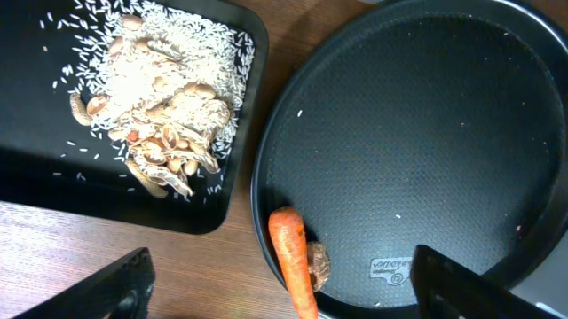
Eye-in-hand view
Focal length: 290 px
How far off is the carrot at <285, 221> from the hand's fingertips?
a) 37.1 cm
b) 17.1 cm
b

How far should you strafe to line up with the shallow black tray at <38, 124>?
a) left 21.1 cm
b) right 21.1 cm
a

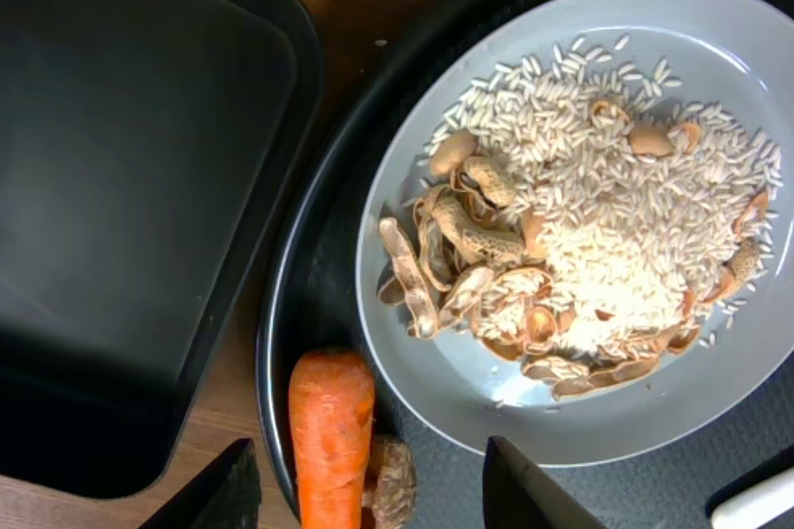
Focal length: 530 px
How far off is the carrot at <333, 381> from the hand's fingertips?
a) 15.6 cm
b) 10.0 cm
b

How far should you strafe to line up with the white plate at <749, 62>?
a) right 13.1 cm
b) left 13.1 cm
a

